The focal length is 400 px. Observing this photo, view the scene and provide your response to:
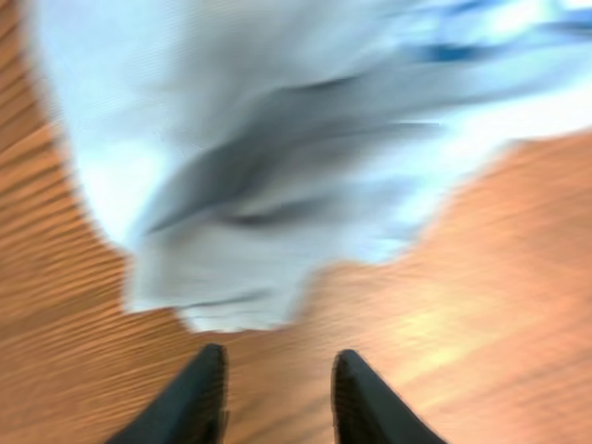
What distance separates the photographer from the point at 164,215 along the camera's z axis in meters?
0.174

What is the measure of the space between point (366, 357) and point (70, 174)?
0.161 metres

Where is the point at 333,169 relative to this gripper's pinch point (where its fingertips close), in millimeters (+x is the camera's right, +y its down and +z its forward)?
(19, -55, 69)

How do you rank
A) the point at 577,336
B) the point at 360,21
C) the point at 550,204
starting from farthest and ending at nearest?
the point at 577,336 > the point at 550,204 > the point at 360,21

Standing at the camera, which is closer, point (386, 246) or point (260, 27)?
point (260, 27)

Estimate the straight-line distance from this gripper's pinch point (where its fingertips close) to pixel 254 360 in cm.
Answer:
11.5

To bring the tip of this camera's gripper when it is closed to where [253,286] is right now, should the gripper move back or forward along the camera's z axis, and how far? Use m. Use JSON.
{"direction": "forward", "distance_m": 0.091}

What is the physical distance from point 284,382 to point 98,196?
0.424 ft

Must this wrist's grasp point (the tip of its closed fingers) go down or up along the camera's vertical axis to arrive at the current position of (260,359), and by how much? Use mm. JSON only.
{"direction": "down", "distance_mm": 36}

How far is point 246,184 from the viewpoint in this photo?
6.60 inches

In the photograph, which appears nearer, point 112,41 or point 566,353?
point 112,41

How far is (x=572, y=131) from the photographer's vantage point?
0.155 meters

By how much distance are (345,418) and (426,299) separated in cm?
11.5

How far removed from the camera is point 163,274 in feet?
0.608

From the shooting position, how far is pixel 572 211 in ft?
0.549

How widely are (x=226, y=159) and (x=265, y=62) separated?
0.041 metres

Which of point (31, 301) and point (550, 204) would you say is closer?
point (550, 204)

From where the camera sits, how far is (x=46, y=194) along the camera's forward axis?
17.2 centimetres

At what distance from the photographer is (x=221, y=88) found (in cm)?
15.3

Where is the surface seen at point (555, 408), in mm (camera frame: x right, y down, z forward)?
(133, 96, 208)

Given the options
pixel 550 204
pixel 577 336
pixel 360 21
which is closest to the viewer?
pixel 360 21

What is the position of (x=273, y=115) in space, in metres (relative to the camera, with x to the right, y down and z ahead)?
(-0.009, -0.042, 0.156)

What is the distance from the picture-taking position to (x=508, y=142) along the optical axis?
157 mm

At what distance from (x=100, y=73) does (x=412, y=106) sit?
12.1cm

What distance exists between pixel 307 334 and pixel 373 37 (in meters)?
0.133

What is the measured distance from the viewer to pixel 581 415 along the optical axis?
20.9 cm

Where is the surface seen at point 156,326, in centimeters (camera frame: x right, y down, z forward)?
(-7.0, 5.2, 19.7)
